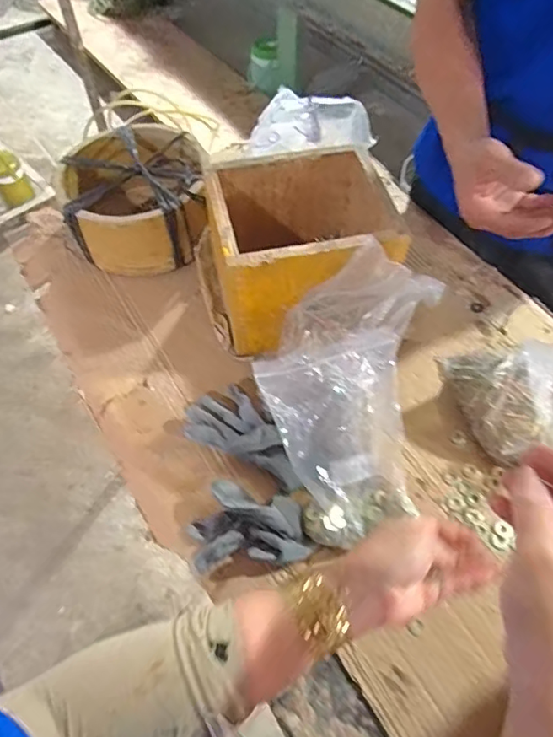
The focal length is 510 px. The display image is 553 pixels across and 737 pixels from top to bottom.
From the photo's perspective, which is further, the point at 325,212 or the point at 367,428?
the point at 325,212

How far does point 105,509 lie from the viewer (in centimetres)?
140.4

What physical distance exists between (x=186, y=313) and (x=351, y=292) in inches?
10.34

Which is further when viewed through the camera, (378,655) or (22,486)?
(22,486)

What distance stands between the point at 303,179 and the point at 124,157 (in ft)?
1.08

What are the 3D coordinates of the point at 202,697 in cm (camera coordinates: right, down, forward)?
(-4.4, 19.8, 30.5)

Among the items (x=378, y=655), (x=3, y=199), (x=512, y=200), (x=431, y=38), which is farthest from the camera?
(x=3, y=199)

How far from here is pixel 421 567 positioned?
0.37 meters

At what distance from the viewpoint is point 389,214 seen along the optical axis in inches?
23.08

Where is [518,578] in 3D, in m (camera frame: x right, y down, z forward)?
(0.121, 0.105, 0.253)

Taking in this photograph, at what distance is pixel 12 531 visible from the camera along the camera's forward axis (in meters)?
1.39

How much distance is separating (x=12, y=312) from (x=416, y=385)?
63.24 inches

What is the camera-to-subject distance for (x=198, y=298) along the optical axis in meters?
0.74

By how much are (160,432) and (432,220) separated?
1.891 feet

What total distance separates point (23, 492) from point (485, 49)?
1.49 meters

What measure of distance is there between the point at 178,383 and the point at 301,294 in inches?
8.02

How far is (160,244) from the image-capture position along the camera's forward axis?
0.72 metres

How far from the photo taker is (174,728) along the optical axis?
298 mm

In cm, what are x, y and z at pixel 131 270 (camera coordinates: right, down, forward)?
(-21.8, -14.7, 75.7)

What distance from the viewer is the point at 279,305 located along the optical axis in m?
0.62

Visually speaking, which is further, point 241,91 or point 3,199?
point 241,91

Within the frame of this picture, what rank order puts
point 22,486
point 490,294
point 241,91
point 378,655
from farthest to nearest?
point 241,91 > point 22,486 > point 490,294 > point 378,655

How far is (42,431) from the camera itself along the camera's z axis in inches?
61.37
